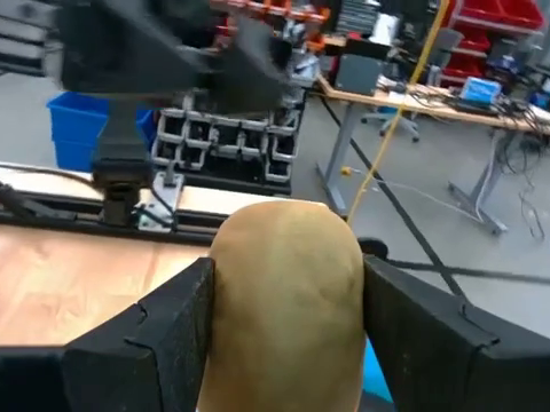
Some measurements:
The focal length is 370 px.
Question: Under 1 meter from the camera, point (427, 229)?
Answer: No

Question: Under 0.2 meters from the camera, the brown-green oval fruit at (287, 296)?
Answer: Yes

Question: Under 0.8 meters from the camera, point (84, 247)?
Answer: Yes

